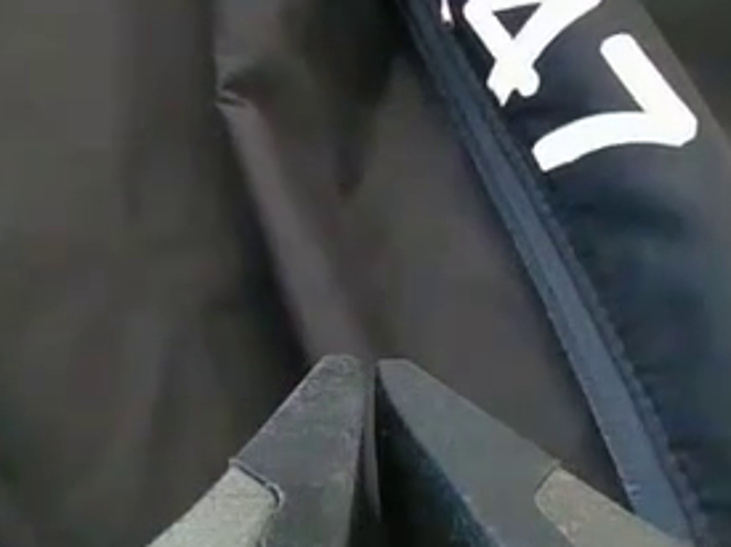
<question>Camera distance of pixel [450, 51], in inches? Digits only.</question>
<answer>7.3</answer>
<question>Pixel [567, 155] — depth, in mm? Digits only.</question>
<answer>172</answer>
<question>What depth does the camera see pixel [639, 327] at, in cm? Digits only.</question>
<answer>16.9</answer>
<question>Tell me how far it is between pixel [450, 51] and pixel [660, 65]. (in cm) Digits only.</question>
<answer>4.3</answer>
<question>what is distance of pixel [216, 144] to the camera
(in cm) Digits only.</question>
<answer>20.1</answer>
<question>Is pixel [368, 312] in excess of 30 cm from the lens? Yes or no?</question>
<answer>No</answer>
